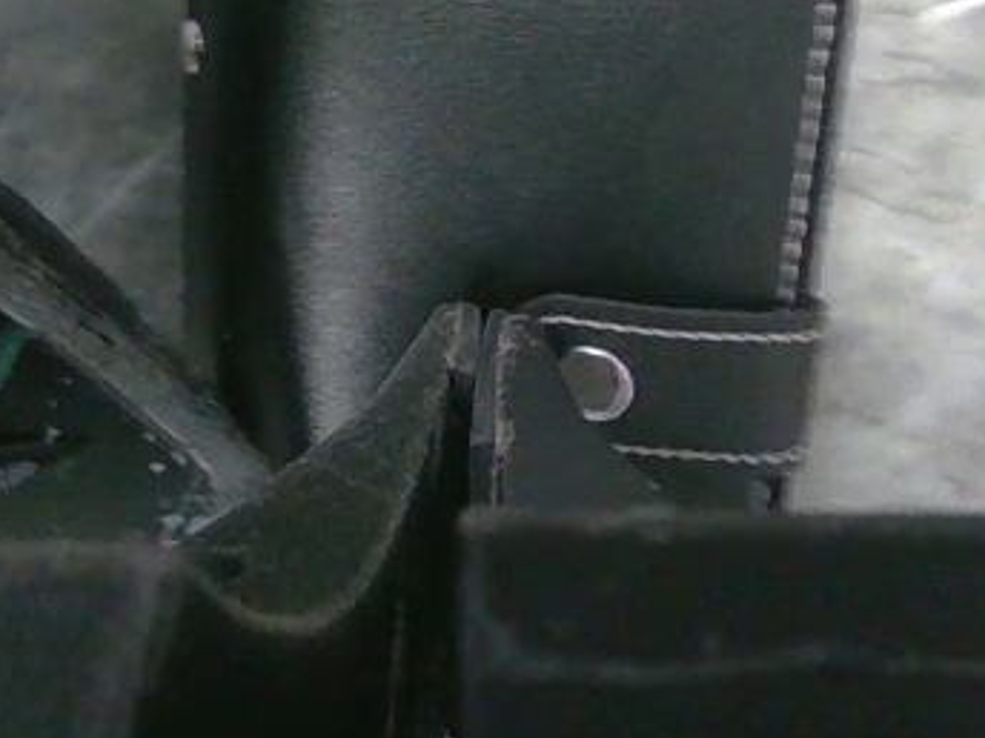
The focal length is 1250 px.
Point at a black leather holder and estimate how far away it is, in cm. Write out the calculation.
Location: (511, 118)
Opposite edges: (186, 197), (817, 239)
Size in pixels = √((817 - 186)² + (239 - 197)²) = 632 px
Physical size ≈ 7.9 cm
Depth = focal length × physical size / size in pixels = 1250 × 7.9 / 632 = 15.6 cm
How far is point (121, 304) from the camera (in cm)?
13.0
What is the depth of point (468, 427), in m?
0.108
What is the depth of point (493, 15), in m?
0.143
